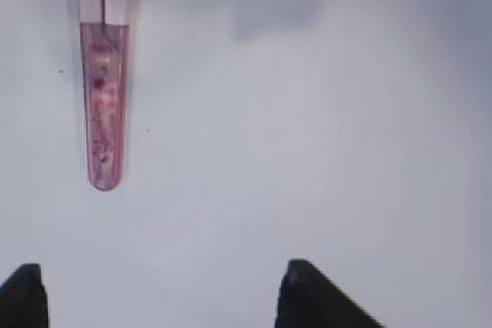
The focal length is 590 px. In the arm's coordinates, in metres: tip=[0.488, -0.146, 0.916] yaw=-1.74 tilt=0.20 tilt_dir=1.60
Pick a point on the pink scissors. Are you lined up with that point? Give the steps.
Pink scissors: pixel (101, 36)
Spot straight below the gripper: (213, 85)
Offset right in the picture ≈ -0.043 m
Offset up in the picture ≈ 0.018 m
Picture right, in the arm's axes = (cos(yaw), sin(yaw)) = (cos(-1.74), sin(-1.74)) = (-0.168, -0.986)
Picture up, in the arm's axes = (-sin(yaw), cos(yaw)) = (0.986, -0.168)
Move = offset right * picture right + offset up * picture up = -0.043 * (-0.168, -0.986) + 0.018 * (0.986, -0.168) = (0.025, 0.039) m
New position = tip + move = (0.488, -0.146) + (0.025, 0.039) = (0.513, -0.107) m
Length of the move = sqrt(0.025^2 + 0.039^2) = 0.046 m
Lined up (within 0.02 m)? 0.046 >= 0.02, so no
